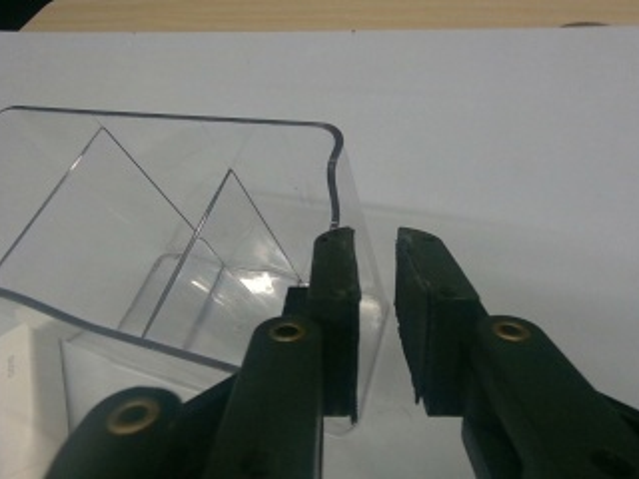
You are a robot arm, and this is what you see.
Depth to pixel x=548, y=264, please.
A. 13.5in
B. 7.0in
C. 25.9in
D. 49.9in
B
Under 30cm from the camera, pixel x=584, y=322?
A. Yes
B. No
A
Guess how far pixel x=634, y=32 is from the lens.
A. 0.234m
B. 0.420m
A
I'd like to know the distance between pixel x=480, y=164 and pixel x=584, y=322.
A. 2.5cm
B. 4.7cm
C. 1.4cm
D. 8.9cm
D
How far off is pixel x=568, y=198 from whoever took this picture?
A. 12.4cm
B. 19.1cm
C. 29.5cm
B
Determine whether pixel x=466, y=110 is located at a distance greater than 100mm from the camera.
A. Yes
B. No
A
